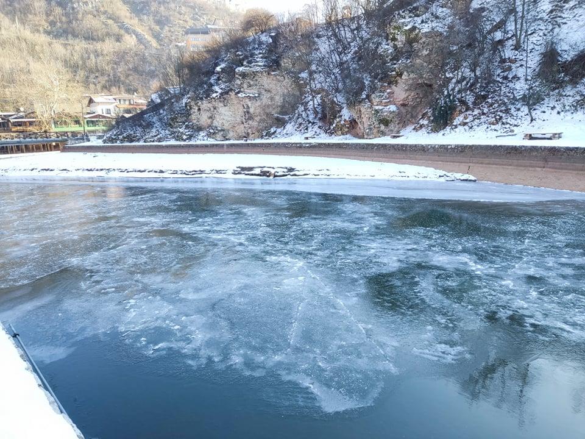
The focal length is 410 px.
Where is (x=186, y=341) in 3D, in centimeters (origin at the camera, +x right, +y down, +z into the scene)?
(-164, 190, 643)

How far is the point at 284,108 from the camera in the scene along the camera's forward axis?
39.5m

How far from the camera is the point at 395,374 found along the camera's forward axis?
5.55m

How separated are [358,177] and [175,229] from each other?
528 inches

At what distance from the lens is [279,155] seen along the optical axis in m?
31.5

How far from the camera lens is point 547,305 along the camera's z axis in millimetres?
7391

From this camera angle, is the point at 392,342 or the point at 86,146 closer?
the point at 392,342

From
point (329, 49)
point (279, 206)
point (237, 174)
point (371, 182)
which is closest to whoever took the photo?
point (279, 206)

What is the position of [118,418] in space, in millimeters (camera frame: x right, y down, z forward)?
(-2007, 2295, 4781)

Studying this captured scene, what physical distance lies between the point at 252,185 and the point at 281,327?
17.6 metres

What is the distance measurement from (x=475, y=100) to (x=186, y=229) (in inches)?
881

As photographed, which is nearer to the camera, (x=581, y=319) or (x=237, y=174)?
(x=581, y=319)

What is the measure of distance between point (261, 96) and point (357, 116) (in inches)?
481

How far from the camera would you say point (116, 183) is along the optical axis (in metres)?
27.2

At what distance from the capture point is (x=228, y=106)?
40.1 metres

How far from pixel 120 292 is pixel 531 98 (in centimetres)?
2572

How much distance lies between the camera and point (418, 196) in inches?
731

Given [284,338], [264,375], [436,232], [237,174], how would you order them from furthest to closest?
[237,174], [436,232], [284,338], [264,375]

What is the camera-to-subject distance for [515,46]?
2798 cm

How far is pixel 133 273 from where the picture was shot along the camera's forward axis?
9594mm

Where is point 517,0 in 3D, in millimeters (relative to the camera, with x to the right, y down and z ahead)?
(15858, -15429, 29188)

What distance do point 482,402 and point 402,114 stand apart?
2730 cm

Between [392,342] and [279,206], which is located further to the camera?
[279,206]
